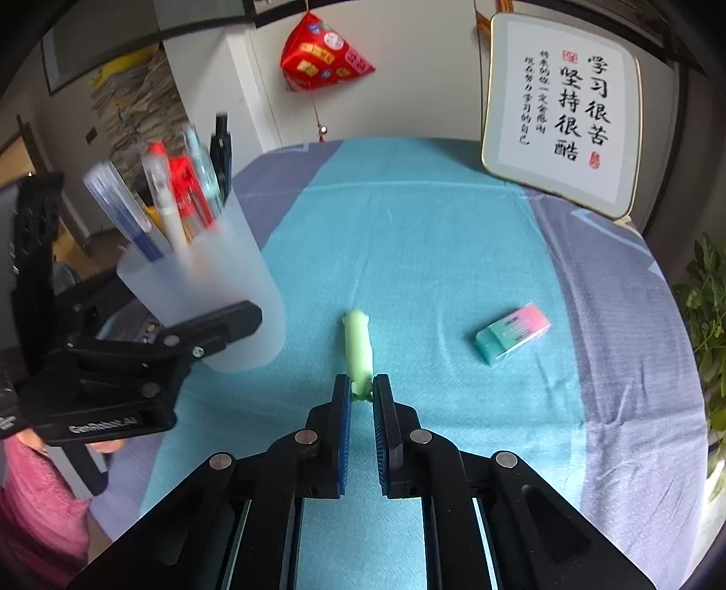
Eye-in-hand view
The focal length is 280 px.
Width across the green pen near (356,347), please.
about 15mm

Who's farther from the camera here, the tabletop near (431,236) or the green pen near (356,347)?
the tabletop

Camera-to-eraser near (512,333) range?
about 142mm

